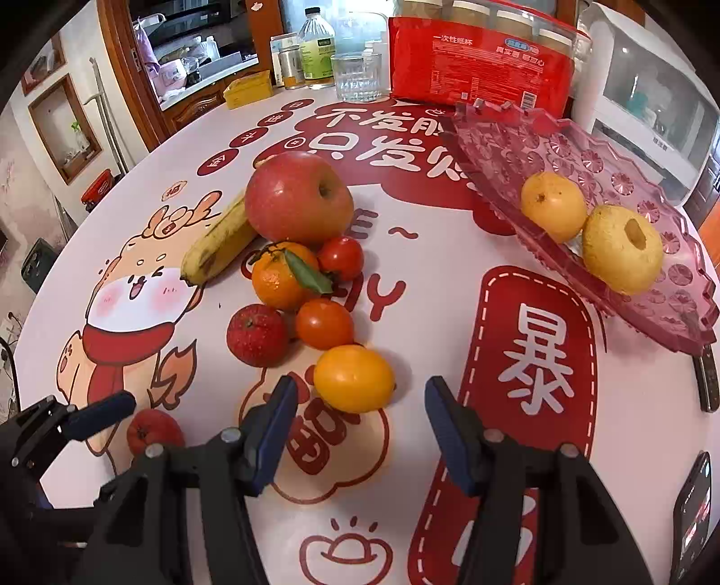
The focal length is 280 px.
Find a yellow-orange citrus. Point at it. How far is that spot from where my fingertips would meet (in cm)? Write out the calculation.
Where the fingertips would meet: pixel (363, 385), depth ≈ 12.9 cm
Yellow-orange citrus: pixel (354, 378), depth ≈ 11.5 cm
Ahead = object depth − fingertip depth = 11.5 − 12.9 = -1.4 cm
Right of the fingertips ≈ -0.4 cm
Down from the fingertips ≈ -0.7 cm
Distance = √(ahead² + right² + down²) = √((-1.4)² + (-0.4)² + (-0.7)²) = 1.6 cm
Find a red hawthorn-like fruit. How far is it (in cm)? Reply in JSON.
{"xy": [257, 335], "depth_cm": 12.9}
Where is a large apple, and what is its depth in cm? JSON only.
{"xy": [299, 198], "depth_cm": 14.2}
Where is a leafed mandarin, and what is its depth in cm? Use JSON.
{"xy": [284, 275], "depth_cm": 14.0}
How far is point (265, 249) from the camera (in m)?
0.15
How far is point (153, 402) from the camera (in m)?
0.14
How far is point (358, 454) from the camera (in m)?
0.12
